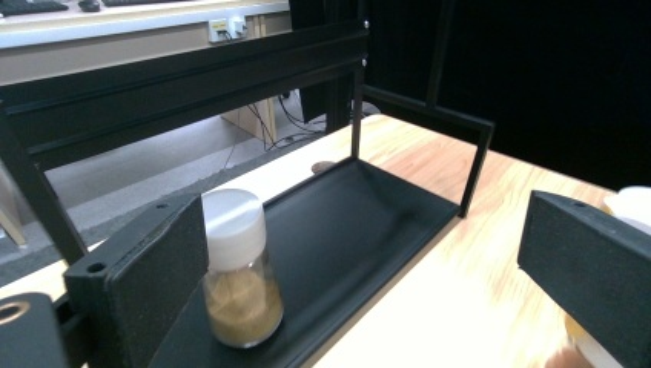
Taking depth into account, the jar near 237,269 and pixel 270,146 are 180.0 cm apart.
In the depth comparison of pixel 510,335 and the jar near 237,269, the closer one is the jar near 237,269.
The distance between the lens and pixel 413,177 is 54.0 cm.
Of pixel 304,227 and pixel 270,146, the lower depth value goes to pixel 304,227.
